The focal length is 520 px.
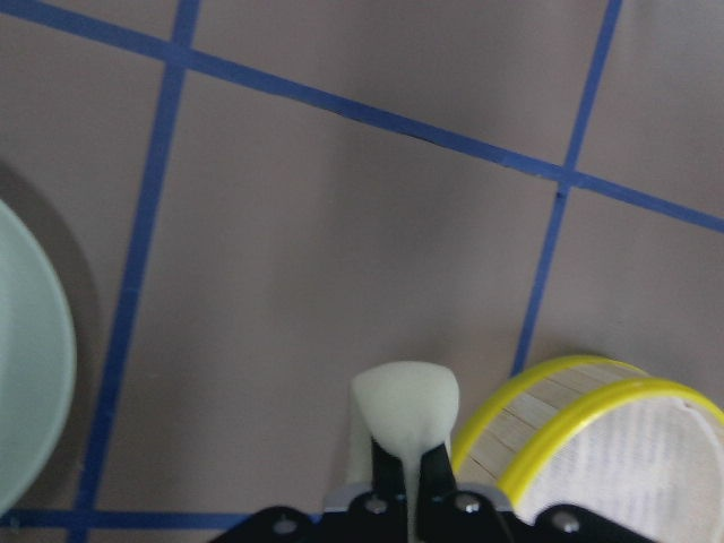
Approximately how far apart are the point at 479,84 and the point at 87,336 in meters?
0.255

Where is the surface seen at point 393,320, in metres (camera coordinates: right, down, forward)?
(0.016, 0.030, 0.312)

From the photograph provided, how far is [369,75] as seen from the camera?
0.944ft

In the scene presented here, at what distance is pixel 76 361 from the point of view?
25.6 cm

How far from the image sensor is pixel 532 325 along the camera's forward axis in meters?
0.348

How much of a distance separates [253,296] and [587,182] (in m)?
0.230

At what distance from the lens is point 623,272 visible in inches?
14.54

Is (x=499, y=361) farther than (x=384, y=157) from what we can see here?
Yes

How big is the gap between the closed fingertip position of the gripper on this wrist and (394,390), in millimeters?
21

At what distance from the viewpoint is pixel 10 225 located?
0.221m

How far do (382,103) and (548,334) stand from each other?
0.187 m

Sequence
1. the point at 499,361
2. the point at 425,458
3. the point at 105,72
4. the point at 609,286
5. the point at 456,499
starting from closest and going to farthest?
the point at 456,499 < the point at 425,458 < the point at 105,72 < the point at 499,361 < the point at 609,286

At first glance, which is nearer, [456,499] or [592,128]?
[456,499]

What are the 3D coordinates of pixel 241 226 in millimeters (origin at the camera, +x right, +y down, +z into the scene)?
(-66, -23, 275)

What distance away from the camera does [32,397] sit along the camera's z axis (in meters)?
0.240

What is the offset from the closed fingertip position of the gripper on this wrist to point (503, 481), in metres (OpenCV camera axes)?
(0.061, 0.054, 0.118)

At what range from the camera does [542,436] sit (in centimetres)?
28.4

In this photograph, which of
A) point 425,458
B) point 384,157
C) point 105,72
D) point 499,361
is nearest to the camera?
point 425,458

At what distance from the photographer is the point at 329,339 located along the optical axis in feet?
0.984

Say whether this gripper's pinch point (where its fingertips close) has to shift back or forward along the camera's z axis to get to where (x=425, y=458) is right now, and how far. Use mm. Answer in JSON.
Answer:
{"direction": "back", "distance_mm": 23}

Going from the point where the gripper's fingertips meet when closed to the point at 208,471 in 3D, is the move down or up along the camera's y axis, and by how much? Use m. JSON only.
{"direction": "down", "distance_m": 0.051}

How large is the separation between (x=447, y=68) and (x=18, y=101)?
219mm

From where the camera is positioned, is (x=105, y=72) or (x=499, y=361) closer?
(x=105, y=72)

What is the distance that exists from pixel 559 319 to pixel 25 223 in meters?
0.315

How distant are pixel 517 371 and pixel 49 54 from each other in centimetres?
31.5

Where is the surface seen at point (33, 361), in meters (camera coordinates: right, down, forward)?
(-0.153, 0.042, 0.239)

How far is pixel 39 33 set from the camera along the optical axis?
0.234 metres
